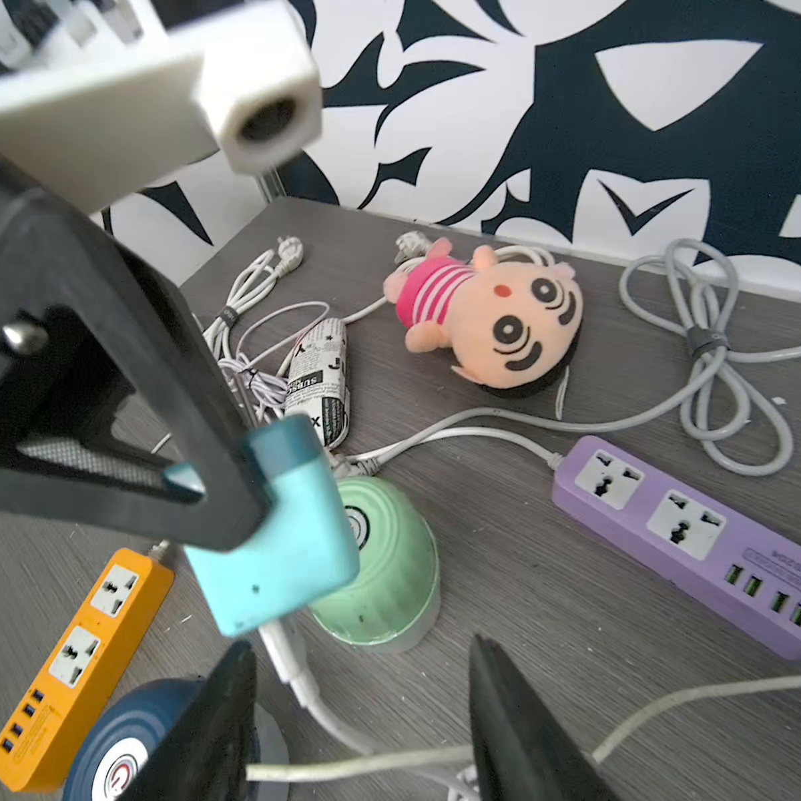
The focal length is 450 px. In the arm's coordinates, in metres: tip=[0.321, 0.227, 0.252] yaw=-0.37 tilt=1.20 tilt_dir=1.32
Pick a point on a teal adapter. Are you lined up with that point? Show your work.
Teal adapter: pixel (279, 556)
Where the gripper would land if lowered straight down: (484, 767)
Error right in the picture ≈ -0.024 m
Error up in the picture ≈ 0.022 m
Picture right, in the arm's axes = (cos(yaw), sin(yaw)) = (cos(-0.37), sin(-0.37)) = (0.932, -0.362)
Picture up, in the arm's axes = (-sin(yaw), cos(yaw)) = (0.362, 0.932)
Move = error right × picture right + error up × picture up = -0.024 × (0.932, -0.362) + 0.022 × (0.362, 0.932) = (-0.014, 0.029) m
Target = tip + move = (0.321, 0.227) + (-0.014, 0.029) = (0.307, 0.256) m
Distance to move = √((-0.014)² + 0.029²) = 0.032 m
Lined up (within 0.02 m)? 0.032 ≥ 0.02, so no
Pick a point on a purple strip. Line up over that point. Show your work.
Purple strip: pixel (757, 556)
Where the gripper would land if lowered straight down: (484, 767)
Error right in the picture ≈ 0.175 m
Error up in the picture ≈ 0.088 m
Picture right, in the arm's axes = (cos(yaw), sin(yaw)) = (cos(-0.37), sin(-0.37)) = (0.932, -0.362)
Picture up, in the arm's axes = (-sin(yaw), cos(yaw)) = (0.362, 0.932)
Move = error right × picture right + error up × picture up = 0.175 × (0.932, -0.362) + 0.088 × (0.362, 0.932) = (0.195, 0.019) m
Target = tip + move = (0.321, 0.227) + (0.195, 0.019) = (0.516, 0.246) m
Distance to move = √(0.195² + 0.019²) = 0.196 m
Lined up to begin with (within 0.02 m)? 0.196 ≥ 0.02, so no
